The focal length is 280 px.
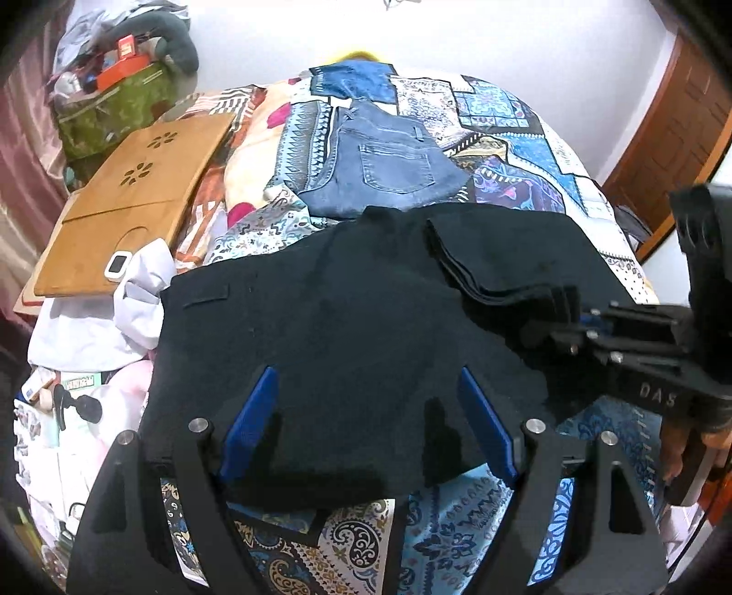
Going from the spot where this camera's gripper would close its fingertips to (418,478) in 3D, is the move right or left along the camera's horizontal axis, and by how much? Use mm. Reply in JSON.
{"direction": "right", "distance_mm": 27}

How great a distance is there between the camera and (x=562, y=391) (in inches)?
5.40

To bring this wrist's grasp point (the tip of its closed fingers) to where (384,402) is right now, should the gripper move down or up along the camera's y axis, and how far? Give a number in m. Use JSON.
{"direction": "down", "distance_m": 0.027}

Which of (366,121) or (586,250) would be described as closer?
(586,250)

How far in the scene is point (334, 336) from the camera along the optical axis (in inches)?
7.63

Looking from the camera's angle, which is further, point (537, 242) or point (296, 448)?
point (537, 242)

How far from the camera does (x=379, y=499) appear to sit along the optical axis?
114mm

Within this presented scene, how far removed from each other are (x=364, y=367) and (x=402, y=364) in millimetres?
24

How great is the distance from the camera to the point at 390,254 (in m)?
0.241

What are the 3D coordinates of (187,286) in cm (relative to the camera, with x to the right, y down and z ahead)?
(-16.4, -0.8, 22.0)

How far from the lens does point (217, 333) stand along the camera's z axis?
200 millimetres

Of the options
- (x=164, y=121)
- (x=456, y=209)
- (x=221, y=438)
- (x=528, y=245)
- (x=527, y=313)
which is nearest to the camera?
(x=221, y=438)

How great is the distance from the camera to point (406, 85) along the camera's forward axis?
1.829 ft

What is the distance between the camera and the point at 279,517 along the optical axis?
0.117 meters

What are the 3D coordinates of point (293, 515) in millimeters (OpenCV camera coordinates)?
(-41, 123, 118)

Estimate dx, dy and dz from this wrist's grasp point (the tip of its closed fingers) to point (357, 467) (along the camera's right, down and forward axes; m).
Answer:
(-0.004, 0.054, -0.005)

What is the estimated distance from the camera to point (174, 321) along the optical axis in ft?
0.677

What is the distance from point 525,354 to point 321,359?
0.451ft

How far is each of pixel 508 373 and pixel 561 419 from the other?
48mm

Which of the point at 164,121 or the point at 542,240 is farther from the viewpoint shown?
the point at 164,121

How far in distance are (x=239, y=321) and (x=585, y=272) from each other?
31.9 cm

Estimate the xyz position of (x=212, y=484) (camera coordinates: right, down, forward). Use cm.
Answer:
(-3.8, 4.6, 5.0)

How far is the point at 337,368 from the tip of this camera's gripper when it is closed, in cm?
4.9

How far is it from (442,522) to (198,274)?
10.42 inches

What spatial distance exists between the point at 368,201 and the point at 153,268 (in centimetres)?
29.3

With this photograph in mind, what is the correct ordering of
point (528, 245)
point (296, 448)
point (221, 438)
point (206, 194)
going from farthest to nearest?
point (206, 194), point (528, 245), point (296, 448), point (221, 438)

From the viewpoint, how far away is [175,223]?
32.5cm
